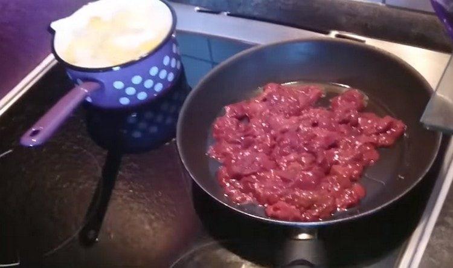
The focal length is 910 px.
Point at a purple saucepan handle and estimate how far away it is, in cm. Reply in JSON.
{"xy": [57, 114], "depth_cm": 96.3}
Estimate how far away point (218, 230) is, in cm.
92.8
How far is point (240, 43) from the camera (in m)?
1.099
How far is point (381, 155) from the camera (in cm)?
95.4
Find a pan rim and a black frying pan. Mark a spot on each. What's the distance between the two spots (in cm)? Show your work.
Pan rim: at (289, 42), depth: about 104.2 cm
Black frying pan: at (316, 68), depth: about 105.4 cm
Gap across the image: about 4.3 cm
Depth gap = 105.4 - 104.2 = 1.2 cm
Total distance = sqrt(gap across the image^2 + depth gap^2) = sqrt(4.3^2 + 1.2^2) = 4.5 cm
